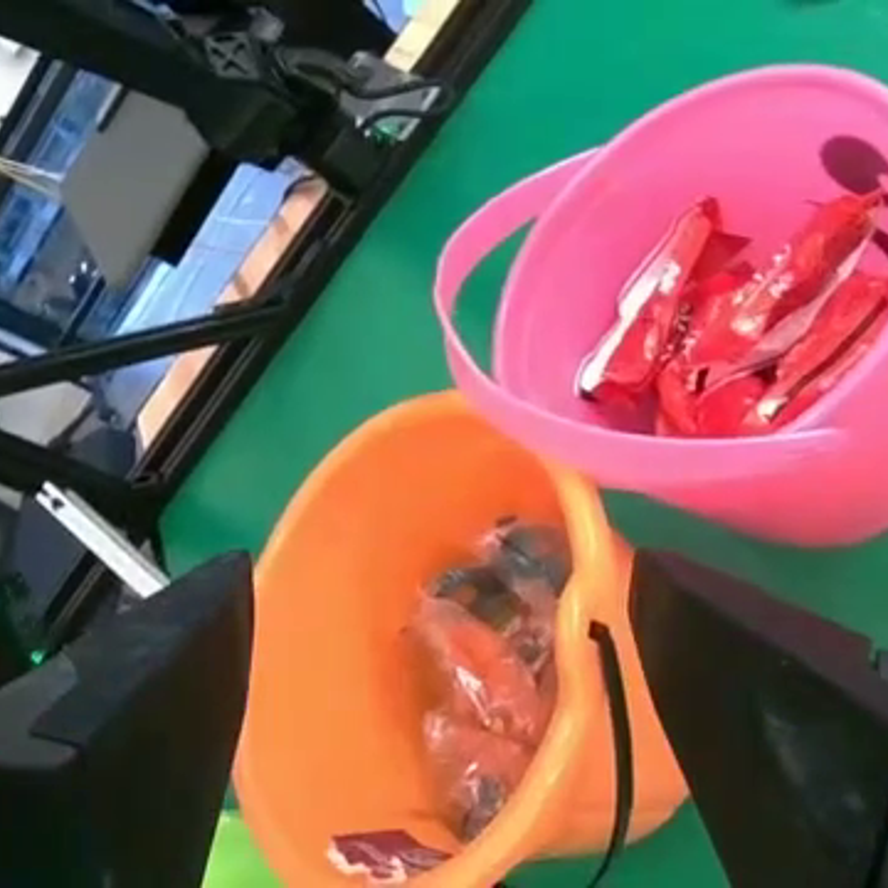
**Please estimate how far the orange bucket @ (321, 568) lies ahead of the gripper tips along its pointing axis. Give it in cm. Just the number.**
18.4

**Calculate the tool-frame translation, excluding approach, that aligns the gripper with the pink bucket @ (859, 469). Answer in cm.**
right: 12.6; down: 3.1

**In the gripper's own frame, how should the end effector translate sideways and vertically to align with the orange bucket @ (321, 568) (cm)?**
left: 3.5; down: 10.1

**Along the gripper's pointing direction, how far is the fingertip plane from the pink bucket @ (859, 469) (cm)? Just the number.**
11.6

